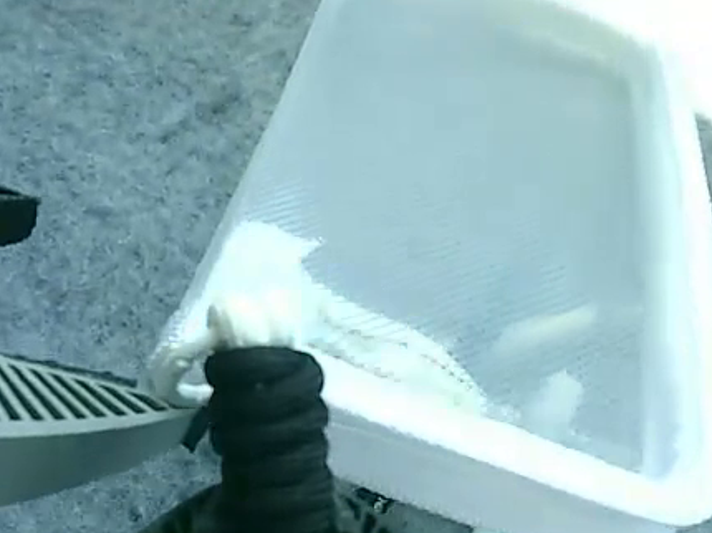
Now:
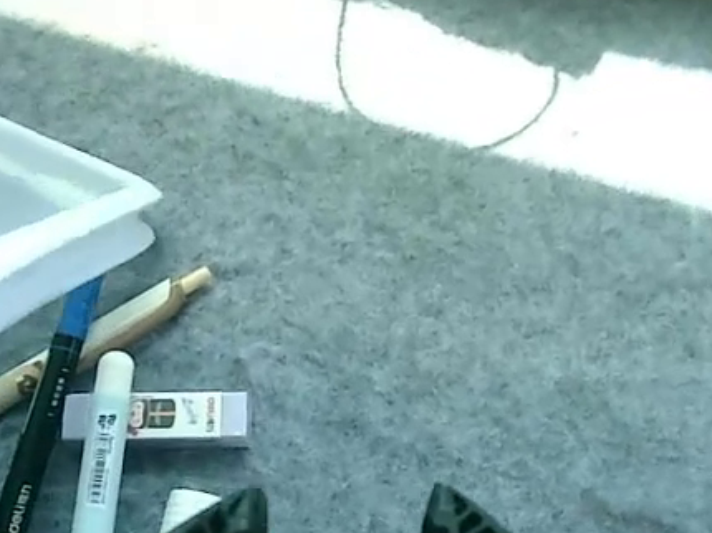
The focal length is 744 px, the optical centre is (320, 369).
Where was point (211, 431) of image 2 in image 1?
[612, 494]
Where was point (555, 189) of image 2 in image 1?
out of view
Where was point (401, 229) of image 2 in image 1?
out of view
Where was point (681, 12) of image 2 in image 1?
out of view
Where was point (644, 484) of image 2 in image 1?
out of view
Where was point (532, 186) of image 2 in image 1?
out of view
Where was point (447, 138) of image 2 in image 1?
out of view
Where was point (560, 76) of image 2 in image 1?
out of view
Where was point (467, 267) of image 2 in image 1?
out of view
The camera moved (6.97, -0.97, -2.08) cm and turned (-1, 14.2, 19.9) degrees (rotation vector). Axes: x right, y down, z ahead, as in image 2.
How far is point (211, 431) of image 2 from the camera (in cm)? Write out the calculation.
Same point in image 1: (612, 494)
Lens distortion: small
Corrected for the turn = (612, 494) rotated by (1, -14.2, -19.9) degrees = (438, 404)
Shift in x = 438 - 211 = 227 px
Pixels from centre = 438 - 320 = 118 px
Depth = (focal length * move right - pixels from centre * move ahead) / shift = (744 * 6.97 - 118 * (-2.08)) / 227 = (5185.68 - (-245.44)) / 227 = 5431.12 / 227 = 23.9 cm
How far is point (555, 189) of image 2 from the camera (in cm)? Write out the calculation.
Same point in image 1: out of view, so can't triangulate
Depth ≈ 29.6 cm
